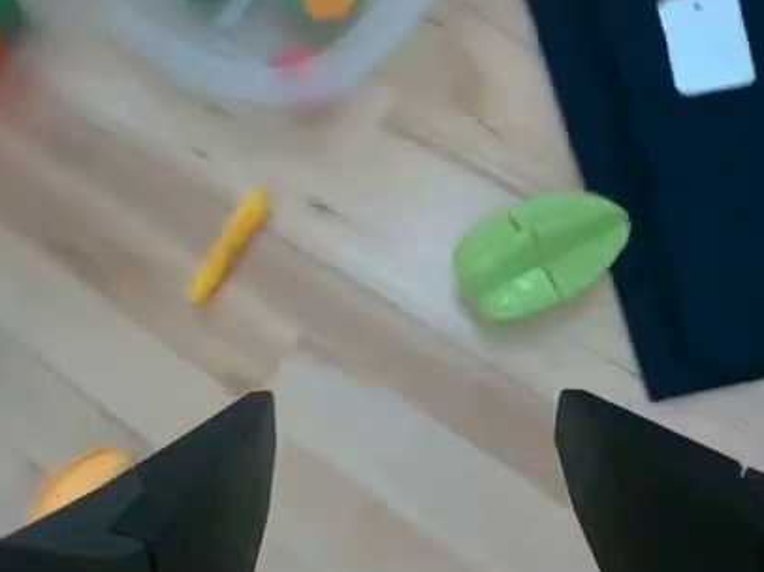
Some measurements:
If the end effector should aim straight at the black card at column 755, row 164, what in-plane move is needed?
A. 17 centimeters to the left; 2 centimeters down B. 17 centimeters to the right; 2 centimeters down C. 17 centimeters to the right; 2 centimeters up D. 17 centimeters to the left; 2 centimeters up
C. 17 centimeters to the right; 2 centimeters up
